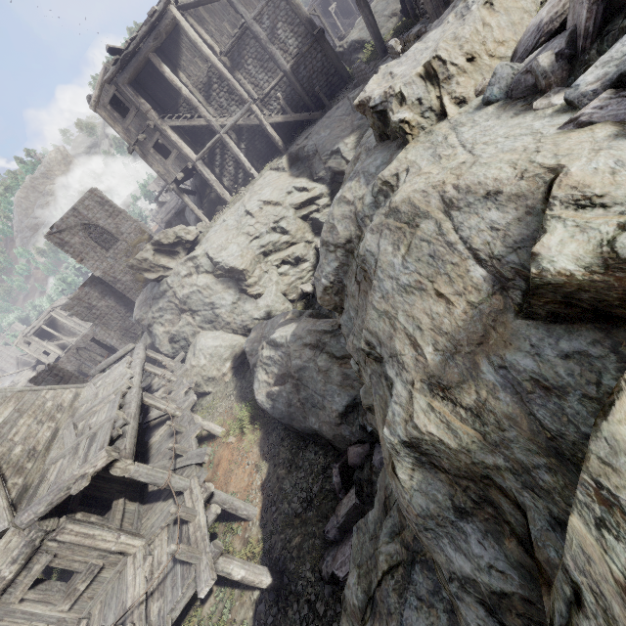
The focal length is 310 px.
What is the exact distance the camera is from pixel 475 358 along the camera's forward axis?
221 cm

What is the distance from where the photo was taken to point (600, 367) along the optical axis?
1.60 m

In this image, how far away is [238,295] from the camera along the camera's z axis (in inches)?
669

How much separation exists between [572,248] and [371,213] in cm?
296

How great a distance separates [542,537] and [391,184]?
364 cm

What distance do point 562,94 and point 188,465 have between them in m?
11.9

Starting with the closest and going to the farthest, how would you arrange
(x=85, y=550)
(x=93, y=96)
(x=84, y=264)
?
(x=85, y=550), (x=93, y=96), (x=84, y=264)

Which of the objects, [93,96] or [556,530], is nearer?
[556,530]

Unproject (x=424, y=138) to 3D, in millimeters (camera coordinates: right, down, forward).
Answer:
(1382, -2155, 3863)

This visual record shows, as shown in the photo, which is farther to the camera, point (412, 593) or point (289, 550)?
point (289, 550)

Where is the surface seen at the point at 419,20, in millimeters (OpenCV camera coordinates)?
(5136, -14178, 15148)

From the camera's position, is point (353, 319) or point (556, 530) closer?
point (556, 530)

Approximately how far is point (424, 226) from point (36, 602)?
12.8 metres

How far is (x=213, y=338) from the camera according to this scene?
1727cm

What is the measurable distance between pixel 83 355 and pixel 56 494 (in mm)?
46592

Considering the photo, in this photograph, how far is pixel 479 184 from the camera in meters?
2.46

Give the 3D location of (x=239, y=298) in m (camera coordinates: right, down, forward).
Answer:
(-4.03, -0.77, 17.09)

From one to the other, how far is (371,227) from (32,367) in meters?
69.3

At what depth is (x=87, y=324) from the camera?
51969 mm

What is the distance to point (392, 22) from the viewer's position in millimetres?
22688

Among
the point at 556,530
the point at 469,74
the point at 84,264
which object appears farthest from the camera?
the point at 84,264

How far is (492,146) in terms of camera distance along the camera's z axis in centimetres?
270

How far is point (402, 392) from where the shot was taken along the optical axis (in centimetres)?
268
